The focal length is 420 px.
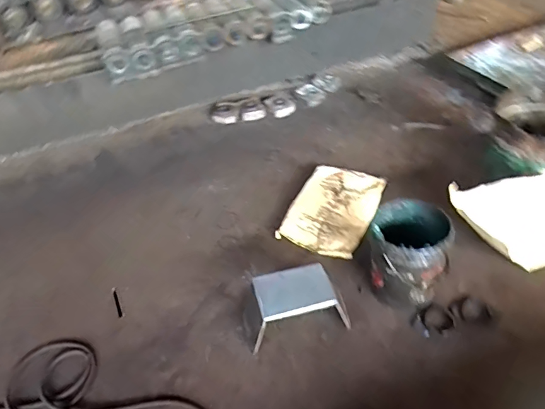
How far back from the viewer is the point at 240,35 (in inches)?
106.93

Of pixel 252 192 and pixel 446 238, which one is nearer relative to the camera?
pixel 446 238

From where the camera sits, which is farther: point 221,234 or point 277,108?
point 277,108

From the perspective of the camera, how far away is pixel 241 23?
2.680 metres

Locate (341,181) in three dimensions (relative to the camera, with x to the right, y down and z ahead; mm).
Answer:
(376, -125, 2305)

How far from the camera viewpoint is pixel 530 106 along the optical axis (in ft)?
7.360

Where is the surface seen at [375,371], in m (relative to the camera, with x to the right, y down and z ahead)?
(0.384, 0.624, 1.586)

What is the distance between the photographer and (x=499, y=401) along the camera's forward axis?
140.4cm

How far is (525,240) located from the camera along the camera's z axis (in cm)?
182.6

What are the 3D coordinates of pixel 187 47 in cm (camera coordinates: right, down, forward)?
(-52.7, -97.0, 261.1)

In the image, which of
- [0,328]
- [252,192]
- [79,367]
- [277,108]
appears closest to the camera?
[79,367]

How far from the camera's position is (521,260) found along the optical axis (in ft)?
5.944

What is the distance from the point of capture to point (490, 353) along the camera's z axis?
5.110 feet

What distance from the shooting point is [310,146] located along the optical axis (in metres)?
2.581

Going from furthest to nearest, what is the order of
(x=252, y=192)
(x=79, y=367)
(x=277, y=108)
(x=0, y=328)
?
1. (x=277, y=108)
2. (x=252, y=192)
3. (x=0, y=328)
4. (x=79, y=367)

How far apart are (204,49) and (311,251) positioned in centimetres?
151.4

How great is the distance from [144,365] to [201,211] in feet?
2.677

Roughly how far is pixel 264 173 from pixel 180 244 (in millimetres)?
648

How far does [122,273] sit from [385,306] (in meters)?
1.177

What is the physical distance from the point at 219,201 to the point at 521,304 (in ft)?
4.755

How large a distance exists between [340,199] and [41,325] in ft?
4.899

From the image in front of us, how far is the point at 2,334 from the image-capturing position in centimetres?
176.7

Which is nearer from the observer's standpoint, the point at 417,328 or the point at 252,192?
the point at 417,328
